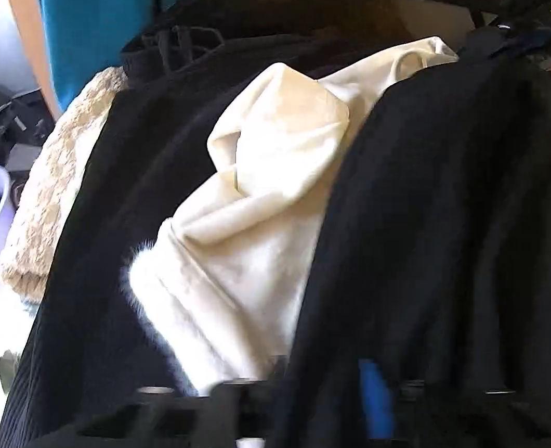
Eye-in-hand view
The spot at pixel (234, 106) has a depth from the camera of 268 mm.
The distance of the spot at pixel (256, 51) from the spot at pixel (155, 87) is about 114 mm.
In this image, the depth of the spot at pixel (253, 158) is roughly 252 mm.
